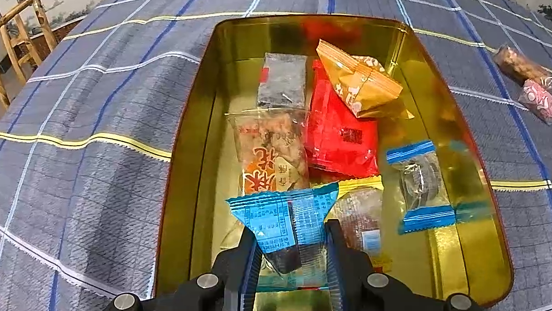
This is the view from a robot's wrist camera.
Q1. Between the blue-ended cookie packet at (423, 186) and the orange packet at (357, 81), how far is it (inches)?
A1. about 3.3 in

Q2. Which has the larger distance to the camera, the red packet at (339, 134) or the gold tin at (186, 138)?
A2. the red packet

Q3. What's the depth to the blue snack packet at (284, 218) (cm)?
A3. about 10.5 cm

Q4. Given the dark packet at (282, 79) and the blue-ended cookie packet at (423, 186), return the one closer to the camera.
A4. the blue-ended cookie packet

